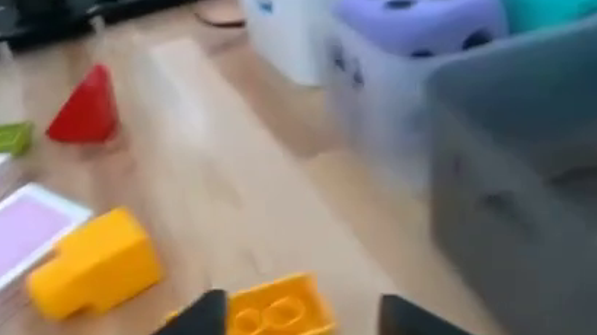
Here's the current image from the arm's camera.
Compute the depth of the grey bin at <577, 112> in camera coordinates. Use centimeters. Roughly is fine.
Maybe 24 cm.
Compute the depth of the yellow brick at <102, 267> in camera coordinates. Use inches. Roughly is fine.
The yellow brick at <102, 267> sits about 9 in away.
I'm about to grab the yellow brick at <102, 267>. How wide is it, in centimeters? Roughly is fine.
About 4 cm.
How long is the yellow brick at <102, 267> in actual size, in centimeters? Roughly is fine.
I'd say 6 cm.
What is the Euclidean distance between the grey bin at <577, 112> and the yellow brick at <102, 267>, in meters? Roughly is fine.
My estimate is 0.25 m.
